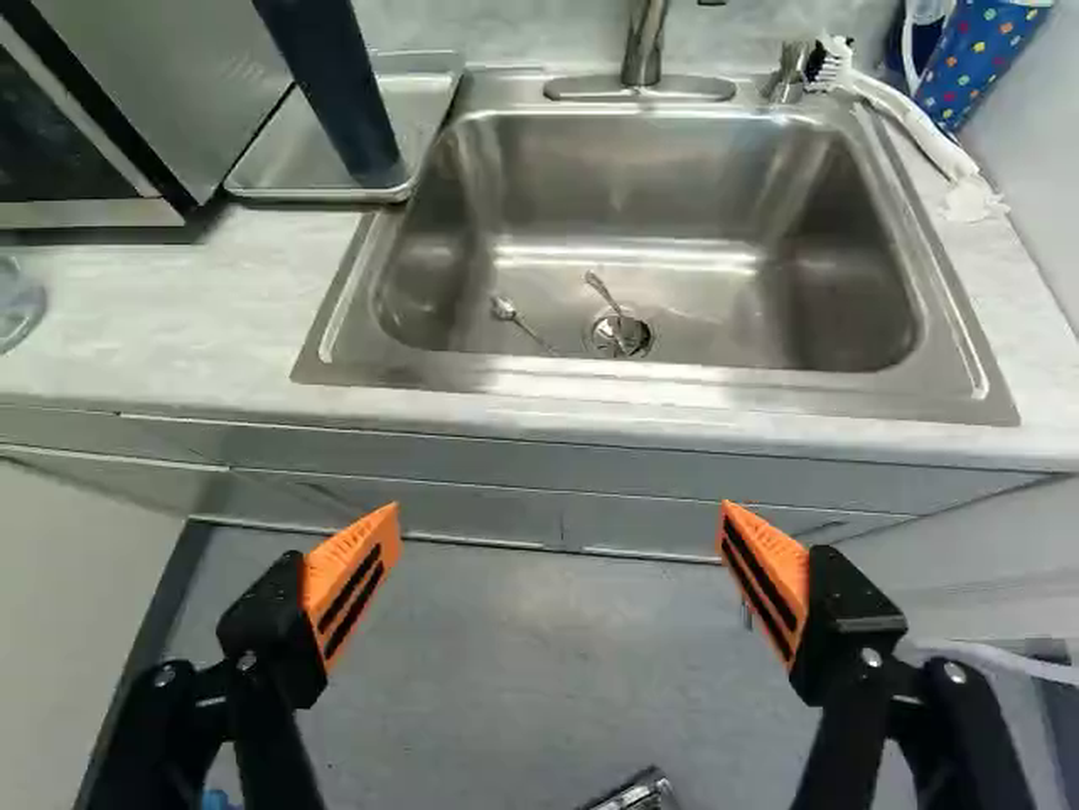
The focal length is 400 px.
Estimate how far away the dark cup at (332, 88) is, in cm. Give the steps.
True size ≈ 7.7 cm
Edge pixels: (308, 102), (372, 67)
Apparent size = √((372 − 308)² + (102 − 67)²) = 73 px
Depth = focal length × true size ÷ apparent size = 400 × 7.7 ÷ 73 = 42.2 cm
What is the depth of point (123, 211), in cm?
40.9
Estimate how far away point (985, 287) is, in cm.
38.1
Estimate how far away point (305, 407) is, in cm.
36.1
